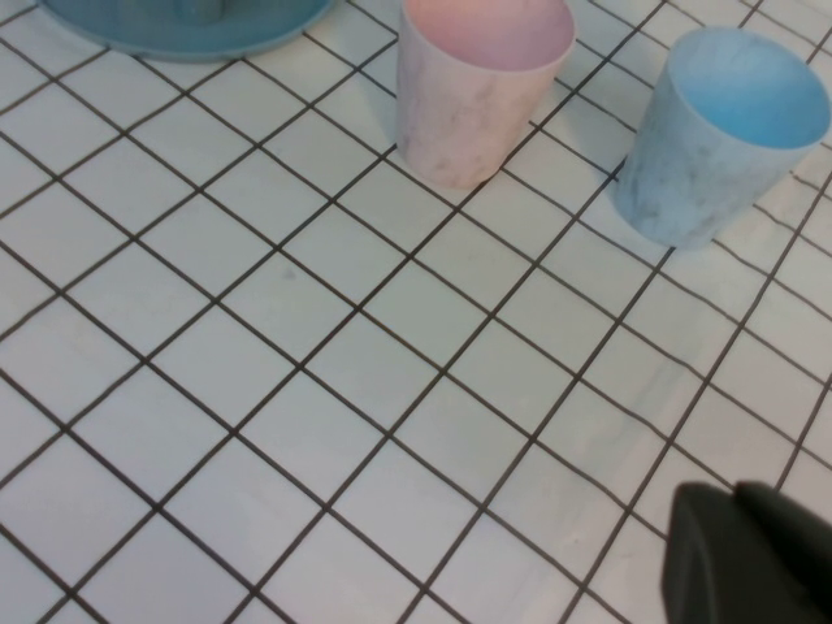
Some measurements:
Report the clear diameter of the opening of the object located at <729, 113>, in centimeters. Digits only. 7.4
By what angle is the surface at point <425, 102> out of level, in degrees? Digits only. 80
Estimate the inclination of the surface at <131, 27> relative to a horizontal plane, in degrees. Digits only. 4
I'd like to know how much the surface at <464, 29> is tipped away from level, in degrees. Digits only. 78
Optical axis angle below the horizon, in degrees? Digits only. 57
